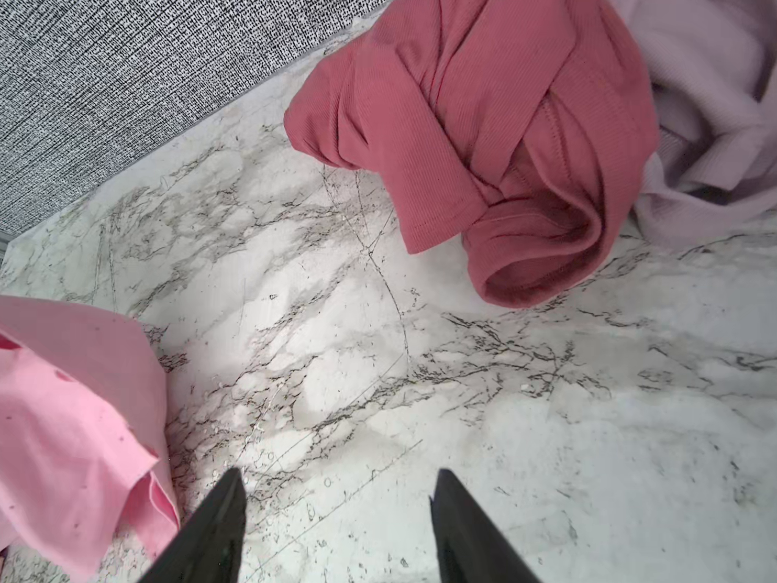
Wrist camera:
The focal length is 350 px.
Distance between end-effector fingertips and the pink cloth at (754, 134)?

9.5 inches.

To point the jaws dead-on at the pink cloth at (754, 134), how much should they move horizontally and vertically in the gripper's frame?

7.8 inches to the right; 2.9 inches up.

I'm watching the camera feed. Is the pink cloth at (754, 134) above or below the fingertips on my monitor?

Above.

